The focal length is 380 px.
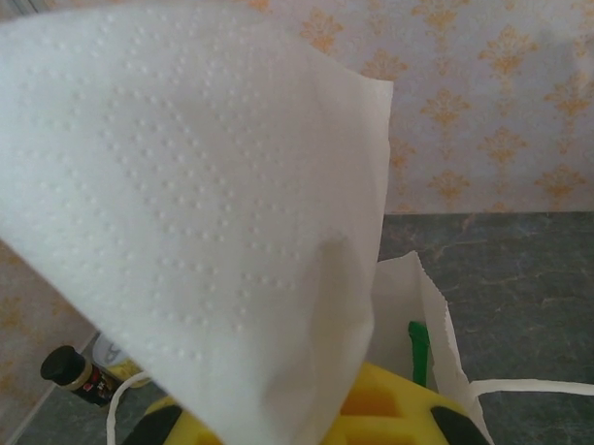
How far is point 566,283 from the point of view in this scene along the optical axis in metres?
0.432

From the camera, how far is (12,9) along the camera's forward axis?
0.561 m

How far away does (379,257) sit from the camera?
1.801ft

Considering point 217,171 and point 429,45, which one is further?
point 429,45

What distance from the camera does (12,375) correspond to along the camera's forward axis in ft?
1.874

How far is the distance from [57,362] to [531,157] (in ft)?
2.095

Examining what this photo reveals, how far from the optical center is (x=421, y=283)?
183 mm

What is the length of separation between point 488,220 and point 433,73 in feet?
0.733

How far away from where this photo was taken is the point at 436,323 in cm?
16.8

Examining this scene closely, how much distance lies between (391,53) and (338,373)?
480mm

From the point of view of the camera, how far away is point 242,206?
0.052 meters

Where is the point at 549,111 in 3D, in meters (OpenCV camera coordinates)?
(0.307, -0.134, 0.450)

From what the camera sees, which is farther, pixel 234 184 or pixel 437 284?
pixel 437 284

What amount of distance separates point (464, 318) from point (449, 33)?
33.1cm

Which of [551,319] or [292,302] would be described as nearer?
[292,302]

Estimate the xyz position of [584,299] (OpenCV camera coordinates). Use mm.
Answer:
(321, 85, 412)

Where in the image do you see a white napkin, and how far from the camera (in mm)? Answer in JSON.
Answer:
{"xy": [184, 187], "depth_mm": 50}

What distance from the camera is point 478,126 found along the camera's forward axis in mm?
492
